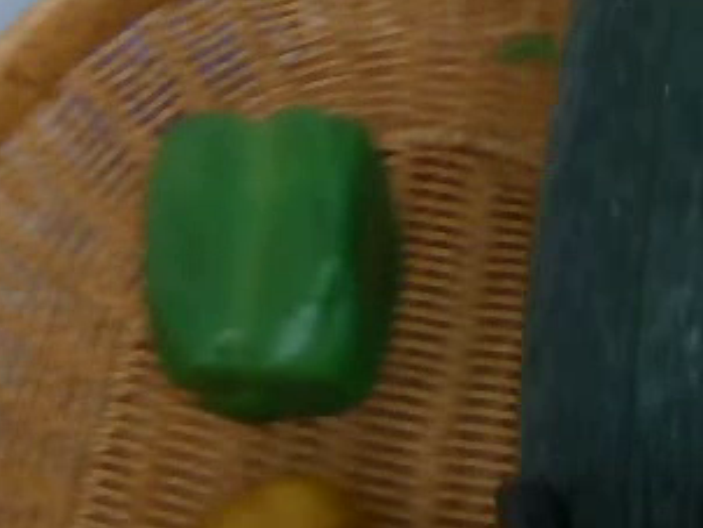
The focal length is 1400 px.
(1) The long green vegetable is where the green pepper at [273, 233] has to end up. Which way does it move, left or right?
Solution: right
(2) Is the green pepper too wide for the jaws at an opening of 3.5 centimeters? Return a boolean.
Solution: true
(3) Looking at the long green vegetable, would the green pepper have to come closer to the camera or go farther from it to end up there?
Solution: closer
